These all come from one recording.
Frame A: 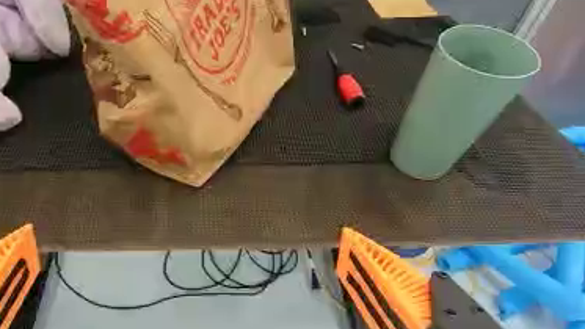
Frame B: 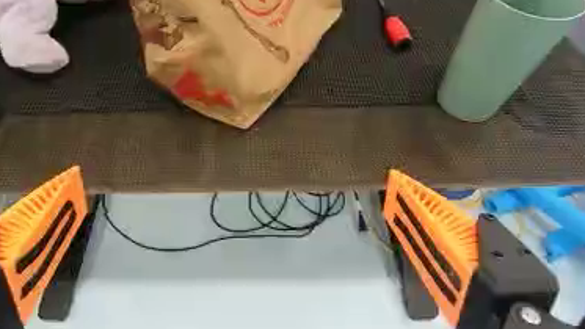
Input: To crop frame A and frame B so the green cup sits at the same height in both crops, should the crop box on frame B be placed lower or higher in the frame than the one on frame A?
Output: higher
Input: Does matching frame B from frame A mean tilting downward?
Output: yes
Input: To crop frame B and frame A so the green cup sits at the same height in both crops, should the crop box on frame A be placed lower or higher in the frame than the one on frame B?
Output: lower
